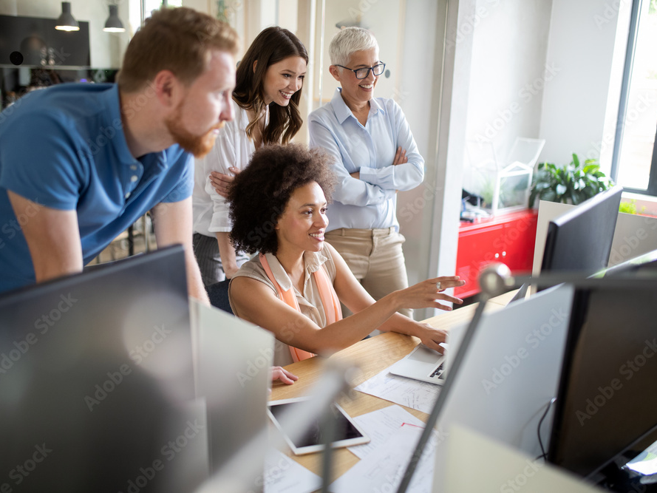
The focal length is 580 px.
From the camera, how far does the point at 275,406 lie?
134 cm

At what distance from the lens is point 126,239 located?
2505 mm

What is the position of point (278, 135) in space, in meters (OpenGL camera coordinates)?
(-0.20, 0.45, -2.32)

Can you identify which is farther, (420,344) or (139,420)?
(420,344)

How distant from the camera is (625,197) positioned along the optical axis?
4.39 metres

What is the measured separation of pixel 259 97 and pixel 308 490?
1521 millimetres

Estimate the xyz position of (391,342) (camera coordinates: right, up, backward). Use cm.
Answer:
(19, -30, -179)

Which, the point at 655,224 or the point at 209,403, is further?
the point at 655,224

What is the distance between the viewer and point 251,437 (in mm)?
763

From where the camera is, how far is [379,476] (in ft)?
3.66

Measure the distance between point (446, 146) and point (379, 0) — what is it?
36.4 inches

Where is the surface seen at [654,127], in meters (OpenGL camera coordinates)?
(2.38, 0.87, -4.27)

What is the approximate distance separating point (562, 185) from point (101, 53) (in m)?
3.32

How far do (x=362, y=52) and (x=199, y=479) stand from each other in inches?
77.5

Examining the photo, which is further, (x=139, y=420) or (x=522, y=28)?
(x=522, y=28)

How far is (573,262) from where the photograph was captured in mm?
1140

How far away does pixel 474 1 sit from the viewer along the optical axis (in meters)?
3.41

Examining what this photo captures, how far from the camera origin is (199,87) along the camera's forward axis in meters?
0.96

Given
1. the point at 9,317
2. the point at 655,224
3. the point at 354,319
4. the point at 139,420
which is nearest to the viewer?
the point at 9,317

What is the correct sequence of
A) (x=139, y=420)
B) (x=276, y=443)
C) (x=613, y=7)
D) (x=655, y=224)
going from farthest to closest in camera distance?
(x=613, y=7) > (x=655, y=224) > (x=276, y=443) > (x=139, y=420)

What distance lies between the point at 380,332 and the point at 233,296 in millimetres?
631

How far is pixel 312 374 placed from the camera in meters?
1.52

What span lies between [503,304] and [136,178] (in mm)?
1440
